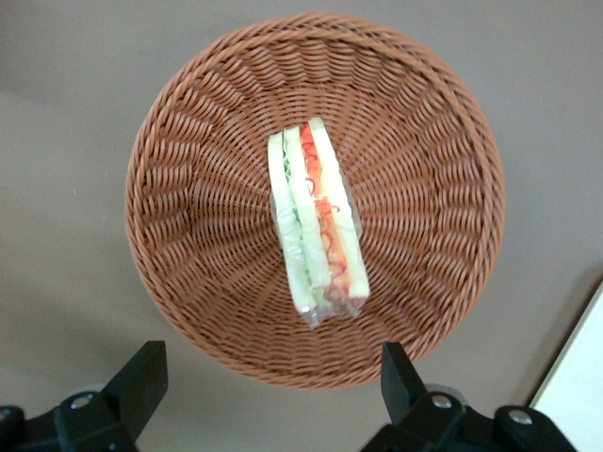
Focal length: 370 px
The basket @ 188,188 width? (Unit: centimetres) Number only.
28.6
Which is farther from the spot the photo was taken from, the basket @ 188,188 or the sandwich @ 315,226?
basket
